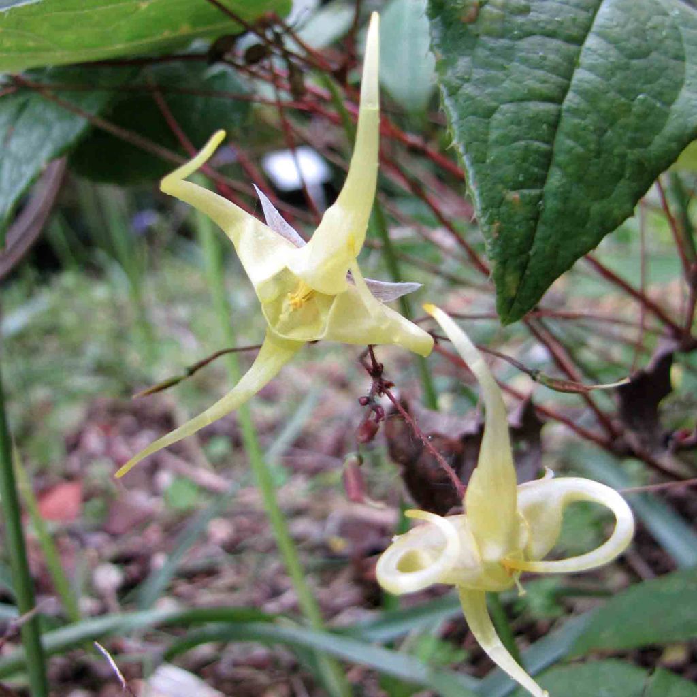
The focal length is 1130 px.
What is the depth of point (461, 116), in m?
0.099
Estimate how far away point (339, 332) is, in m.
0.092
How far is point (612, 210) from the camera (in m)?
0.098
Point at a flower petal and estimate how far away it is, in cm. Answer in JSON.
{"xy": [353, 192], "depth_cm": 9.1}
